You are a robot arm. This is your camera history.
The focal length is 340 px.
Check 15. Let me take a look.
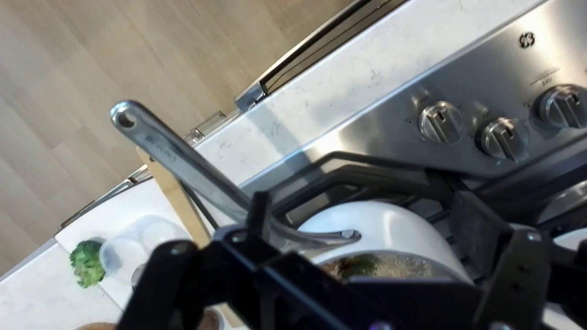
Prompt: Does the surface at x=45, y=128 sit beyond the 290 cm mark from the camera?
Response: nope

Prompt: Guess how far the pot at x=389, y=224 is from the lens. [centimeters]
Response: roughly 29.9 cm

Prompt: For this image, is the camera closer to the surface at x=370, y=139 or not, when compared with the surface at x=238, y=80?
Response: yep

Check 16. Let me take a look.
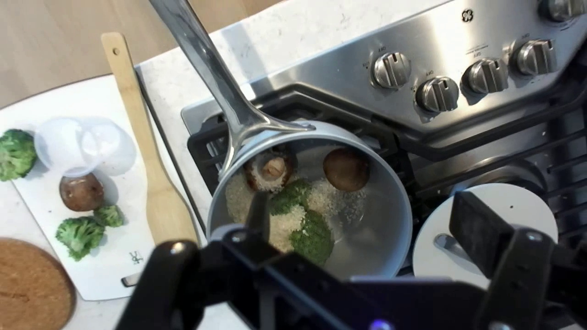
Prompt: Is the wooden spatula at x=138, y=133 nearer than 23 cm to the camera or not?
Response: nope

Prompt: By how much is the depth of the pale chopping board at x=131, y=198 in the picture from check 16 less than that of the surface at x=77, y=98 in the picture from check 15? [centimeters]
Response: 96.2 cm

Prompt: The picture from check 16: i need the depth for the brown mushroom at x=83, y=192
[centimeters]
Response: roughly 41.0 cm

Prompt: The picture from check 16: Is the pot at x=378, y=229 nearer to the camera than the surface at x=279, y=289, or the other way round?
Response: the surface at x=279, y=289

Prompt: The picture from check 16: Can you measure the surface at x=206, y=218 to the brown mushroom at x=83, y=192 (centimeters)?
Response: roughly 15.8 cm

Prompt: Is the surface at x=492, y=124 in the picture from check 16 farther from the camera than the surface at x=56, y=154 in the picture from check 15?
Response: nope

